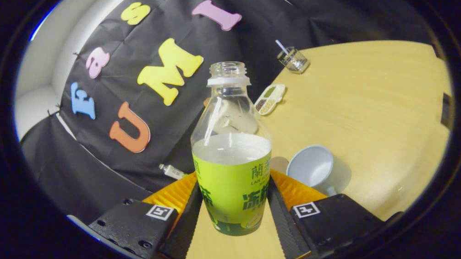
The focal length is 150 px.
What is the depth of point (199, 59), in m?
0.727
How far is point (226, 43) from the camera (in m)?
0.709
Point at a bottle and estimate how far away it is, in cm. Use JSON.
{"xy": [232, 137], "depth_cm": 9.7}
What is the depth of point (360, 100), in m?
0.247
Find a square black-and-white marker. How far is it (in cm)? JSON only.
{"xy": [307, 209], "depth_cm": 5.9}
